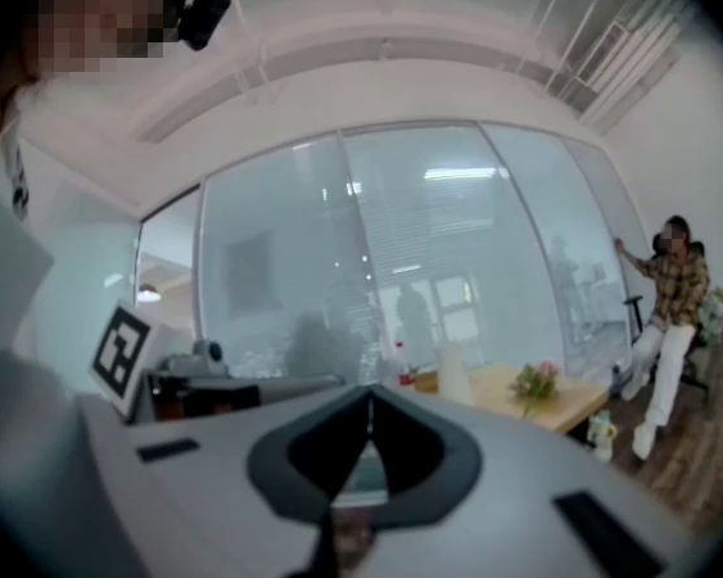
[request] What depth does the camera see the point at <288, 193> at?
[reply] 42.9 in
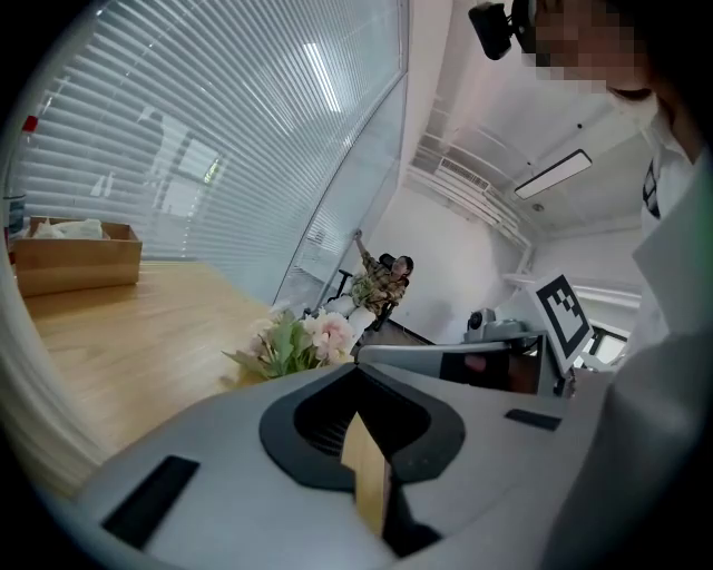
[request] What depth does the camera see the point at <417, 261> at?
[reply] 118.5 in
